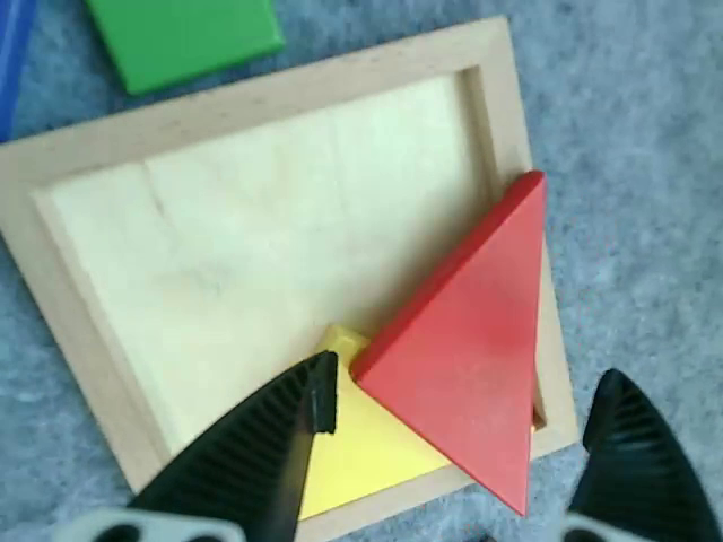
[request] Work out how far point (346, 169) is from the red triangle at pixel (463, 350).
(A) 0.017 m (B) 0.053 m (C) 0.030 m
[reply] B
[request] Depth reading at point (346, 169)?
(A) 0.260 m (B) 0.125 m
[reply] B
[request] In three-dimensional space, how far apart are point (465, 76) and point (247, 366)?
(A) 0.090 m (B) 0.312 m (C) 0.168 m
[reply] A
[request] I want to know how far the red triangle at pixel (463, 350) is from the camera.
(A) 0.211 m (B) 0.353 m (C) 0.592 m (D) 0.126 m
[reply] D
[request] Estimate the distance between the camera and point (247, 366).
(A) 0.040 m (B) 0.059 m (C) 0.131 m (D) 0.088 m
[reply] C
[request] Find the real distance, not the image one, between point (154, 168) and point (501, 282).
(A) 0.085 m (B) 0.042 m
[reply] A
